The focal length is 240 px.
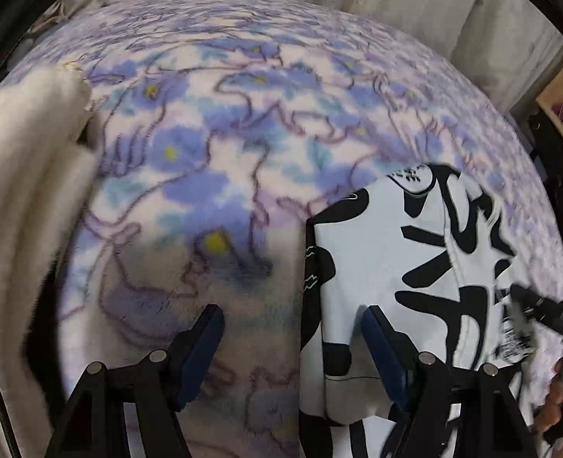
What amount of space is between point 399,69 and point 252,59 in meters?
0.26

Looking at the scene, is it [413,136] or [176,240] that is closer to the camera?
[176,240]

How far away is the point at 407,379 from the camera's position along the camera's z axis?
0.194 feet

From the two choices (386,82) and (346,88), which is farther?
(386,82)

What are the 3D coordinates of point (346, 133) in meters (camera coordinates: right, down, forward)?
(0.050, -0.076, 0.172)

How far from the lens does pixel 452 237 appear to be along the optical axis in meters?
0.14

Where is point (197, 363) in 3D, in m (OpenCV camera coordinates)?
(-0.031, 0.048, 0.073)

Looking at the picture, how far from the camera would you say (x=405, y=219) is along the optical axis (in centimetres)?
13.7

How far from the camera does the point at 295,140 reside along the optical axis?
0.15 m

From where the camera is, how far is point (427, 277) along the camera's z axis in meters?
0.12

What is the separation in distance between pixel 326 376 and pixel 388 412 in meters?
0.04

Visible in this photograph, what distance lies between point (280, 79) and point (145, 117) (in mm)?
117

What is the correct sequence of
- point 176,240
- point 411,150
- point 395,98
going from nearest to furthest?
point 176,240
point 411,150
point 395,98

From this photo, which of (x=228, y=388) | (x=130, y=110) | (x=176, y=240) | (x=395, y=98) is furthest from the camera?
(x=395, y=98)

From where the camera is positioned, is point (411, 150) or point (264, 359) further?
point (411, 150)

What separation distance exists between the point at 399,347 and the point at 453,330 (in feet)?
0.24

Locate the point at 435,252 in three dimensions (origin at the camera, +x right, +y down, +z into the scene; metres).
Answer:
(0.099, 0.013, 0.130)

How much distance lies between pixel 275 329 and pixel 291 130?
0.13 m

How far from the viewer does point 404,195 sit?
0.470 feet

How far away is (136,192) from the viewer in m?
0.12

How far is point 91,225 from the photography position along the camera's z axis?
0.11 metres

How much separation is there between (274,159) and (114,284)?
0.12m

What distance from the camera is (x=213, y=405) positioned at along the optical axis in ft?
0.29
